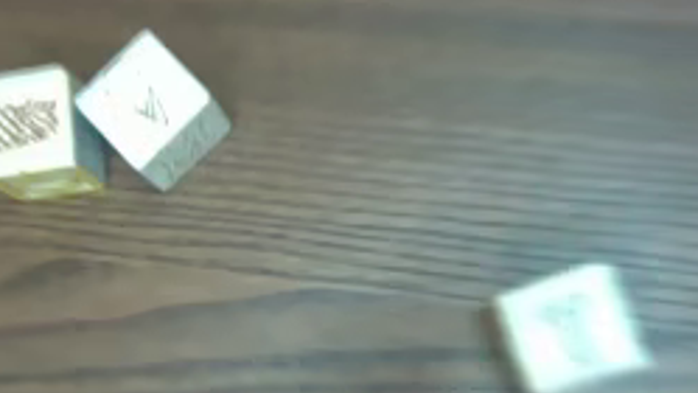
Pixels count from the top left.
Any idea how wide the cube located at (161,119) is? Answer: 3.9 centimetres.
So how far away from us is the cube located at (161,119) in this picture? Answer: 26.3 centimetres.
